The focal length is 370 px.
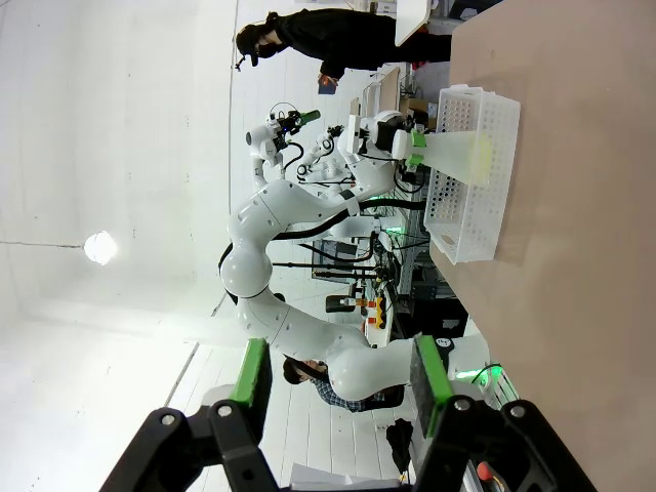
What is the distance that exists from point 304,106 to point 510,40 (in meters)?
3.763

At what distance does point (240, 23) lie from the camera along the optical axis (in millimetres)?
3526

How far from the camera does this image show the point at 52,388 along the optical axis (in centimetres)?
259.3

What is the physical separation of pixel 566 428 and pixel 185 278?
4870 mm

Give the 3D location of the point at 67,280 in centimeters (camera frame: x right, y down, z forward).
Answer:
(-361.3, 37.4, 414.3)

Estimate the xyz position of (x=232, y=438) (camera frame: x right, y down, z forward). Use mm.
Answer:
(-26, 49, 88)

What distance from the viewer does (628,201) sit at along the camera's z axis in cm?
27.8

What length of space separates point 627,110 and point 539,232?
22.0 centimetres

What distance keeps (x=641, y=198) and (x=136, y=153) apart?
469.2 cm

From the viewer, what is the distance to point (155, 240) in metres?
4.405

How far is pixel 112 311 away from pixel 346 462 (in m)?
3.204

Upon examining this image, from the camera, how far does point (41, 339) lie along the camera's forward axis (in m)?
3.094

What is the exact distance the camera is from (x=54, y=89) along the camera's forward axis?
321.7 centimetres

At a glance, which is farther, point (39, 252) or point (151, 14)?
point (39, 252)

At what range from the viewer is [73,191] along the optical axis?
3951mm

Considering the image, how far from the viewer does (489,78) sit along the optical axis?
0.591 m

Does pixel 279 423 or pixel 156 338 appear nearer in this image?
pixel 279 423

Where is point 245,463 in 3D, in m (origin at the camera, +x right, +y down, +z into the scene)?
(-0.021, 0.052, 0.079)

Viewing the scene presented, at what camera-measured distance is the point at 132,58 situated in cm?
349.7

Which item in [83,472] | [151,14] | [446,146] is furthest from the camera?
[151,14]

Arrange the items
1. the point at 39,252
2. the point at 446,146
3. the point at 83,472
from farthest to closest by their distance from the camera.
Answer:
the point at 39,252
the point at 83,472
the point at 446,146

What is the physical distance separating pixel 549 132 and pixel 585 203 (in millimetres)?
125

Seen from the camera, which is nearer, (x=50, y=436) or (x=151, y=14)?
(x=50, y=436)
